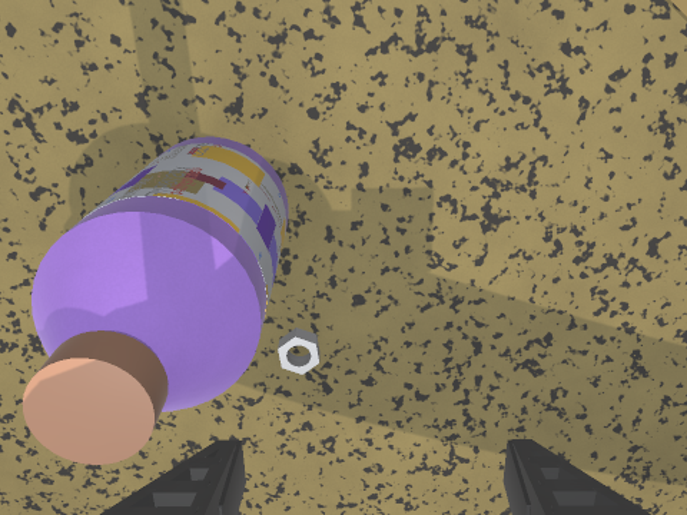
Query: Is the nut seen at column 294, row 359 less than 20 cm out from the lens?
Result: no
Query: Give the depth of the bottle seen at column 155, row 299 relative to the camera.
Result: 17 cm
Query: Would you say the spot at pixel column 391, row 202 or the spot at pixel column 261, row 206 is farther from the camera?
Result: the spot at pixel column 391, row 202
